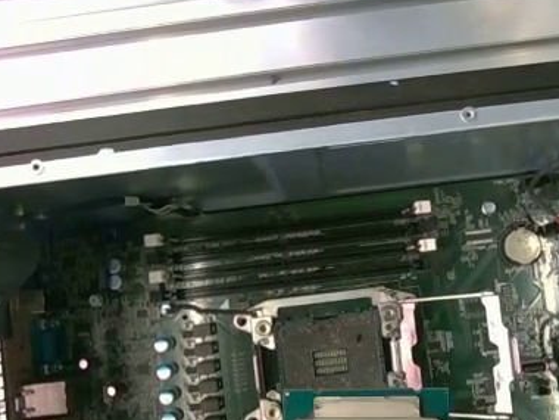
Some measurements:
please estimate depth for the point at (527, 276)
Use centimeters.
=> 31
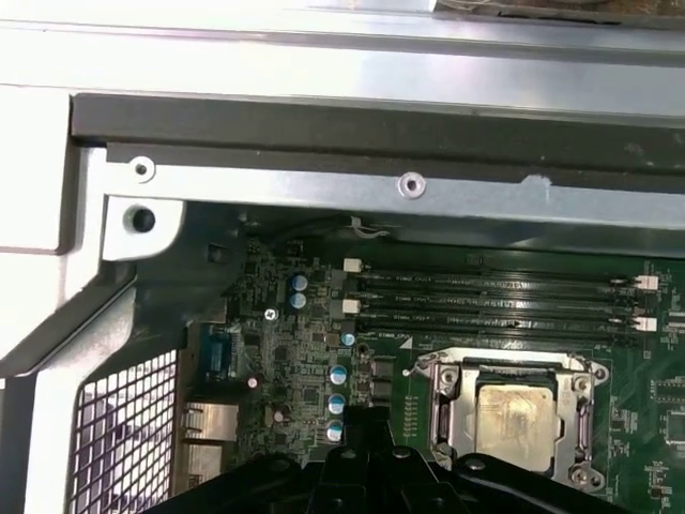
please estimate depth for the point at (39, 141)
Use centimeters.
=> 8
